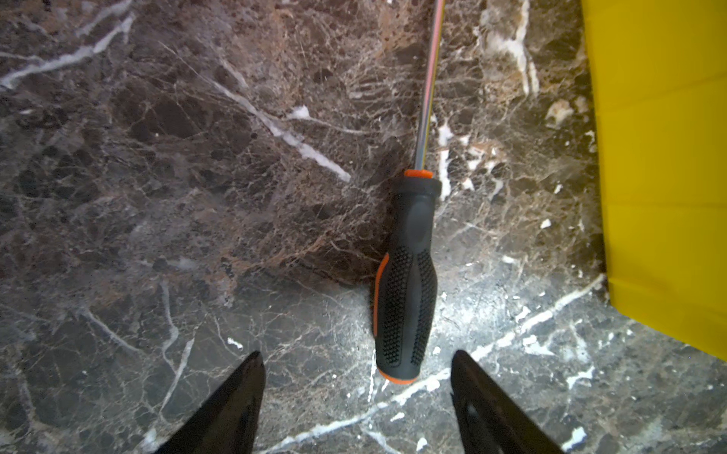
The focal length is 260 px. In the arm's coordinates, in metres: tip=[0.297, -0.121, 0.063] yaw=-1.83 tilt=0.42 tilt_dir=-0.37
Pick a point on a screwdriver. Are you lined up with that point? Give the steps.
Screwdriver: at (405, 287)
Spot straight below the gripper: (351, 310)
Gap right in the picture ≈ 0.023 m
Gap up in the picture ≈ 0.021 m
Picture right, in the arm's axes = (cos(yaw), sin(yaw)) = (cos(-1.83), sin(-1.83)) = (-0.256, -0.967)
Picture up, in the arm's axes = (-sin(yaw), cos(yaw)) = (0.967, -0.256)
Move = gap right * picture right + gap up * picture up = 0.023 * (-0.256, -0.967) + 0.021 * (0.967, -0.256) = (0.014, -0.028) m
Goal = tip + move = (0.297, -0.121) + (0.014, -0.028) = (0.311, -0.149) m
Distance to move = sqrt(0.014^2 + (-0.028)^2) = 0.031 m
Lined up (within 0.02 m)? 0.031 >= 0.02, so no
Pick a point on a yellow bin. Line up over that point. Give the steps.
Yellow bin: at (657, 44)
Spot straight below the gripper: (351, 310)
Gap right in the picture ≈ 0.127 m
Gap up in the picture ≈ 0.119 m
Picture right, in the arm's axes = (cos(yaw), sin(yaw)) = (cos(-1.83), sin(-1.83)) = (-0.256, -0.967)
Picture up, in the arm's axes = (-sin(yaw), cos(yaw)) = (0.967, -0.256)
Move = gap right * picture right + gap up * picture up = 0.127 * (-0.256, -0.967) + 0.119 * (0.967, -0.256) = (0.083, -0.153) m
Goal = tip + move = (0.297, -0.121) + (0.083, -0.153) = (0.380, -0.274) m
Distance to move = sqrt(0.083^2 + (-0.153)^2) = 0.174 m
Already lined up (within 0.02 m)? 0.174 >= 0.02, so no
